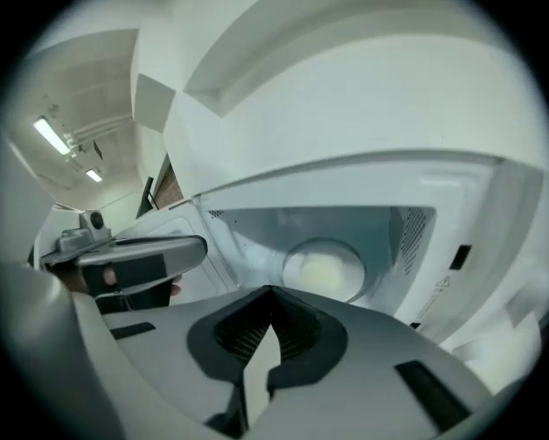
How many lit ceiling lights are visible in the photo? Two lit ceiling lights are visible.
Which one's further back, point (373, 113) or point (319, 170)? point (373, 113)
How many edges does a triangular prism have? Nine edges.
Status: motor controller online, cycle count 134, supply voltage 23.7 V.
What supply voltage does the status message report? 23.7 V.
how far point (246, 277) from the open door @ (199, 277)
Measure in cm. about 10.7 cm
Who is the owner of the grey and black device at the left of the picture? The photo cannot show its owner.
Find the depth of the open door @ (199, 277). Measure in cm. about 22.4 cm
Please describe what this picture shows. A wide-angle view past a grey and black gripper shows an open white microwave with a round dish inside, and a hand holding a grey and black device on the left.
